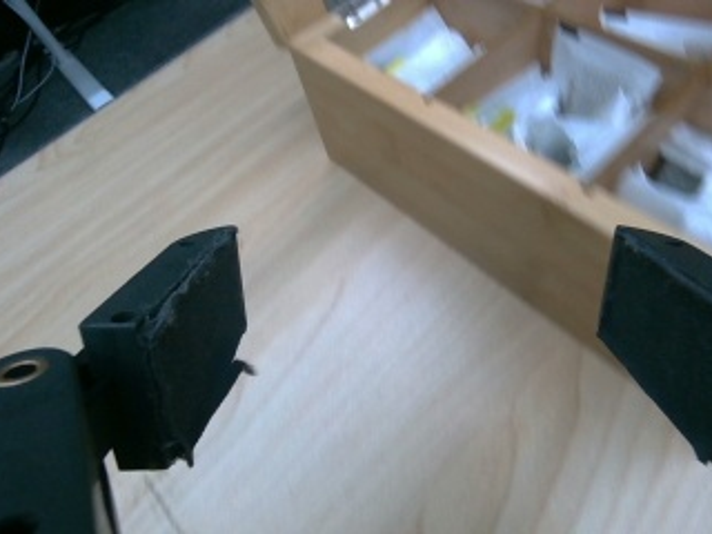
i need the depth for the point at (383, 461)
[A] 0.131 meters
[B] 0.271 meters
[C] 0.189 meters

[C]

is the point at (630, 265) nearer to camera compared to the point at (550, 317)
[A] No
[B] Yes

[B]

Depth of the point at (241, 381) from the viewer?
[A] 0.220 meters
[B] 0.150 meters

[A]

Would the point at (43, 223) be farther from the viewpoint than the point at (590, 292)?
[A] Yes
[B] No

[A]

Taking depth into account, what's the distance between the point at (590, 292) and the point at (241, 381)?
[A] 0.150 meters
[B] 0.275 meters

[A]

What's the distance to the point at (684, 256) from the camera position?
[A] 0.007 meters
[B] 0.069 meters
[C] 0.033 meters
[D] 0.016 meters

[B]

